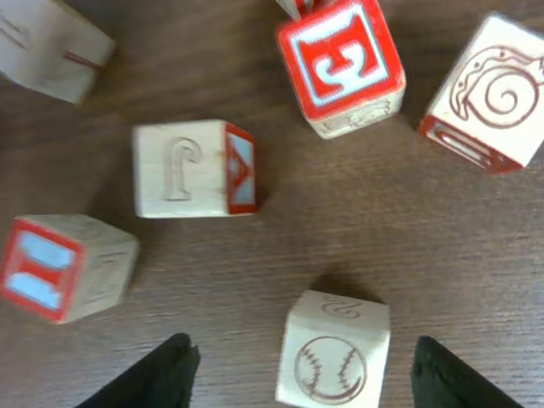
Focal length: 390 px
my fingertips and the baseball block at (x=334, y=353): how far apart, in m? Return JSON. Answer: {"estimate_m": 0.023}
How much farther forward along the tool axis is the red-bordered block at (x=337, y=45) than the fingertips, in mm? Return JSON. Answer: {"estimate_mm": 51}
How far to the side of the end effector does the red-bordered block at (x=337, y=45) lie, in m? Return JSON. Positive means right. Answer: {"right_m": 0.010}
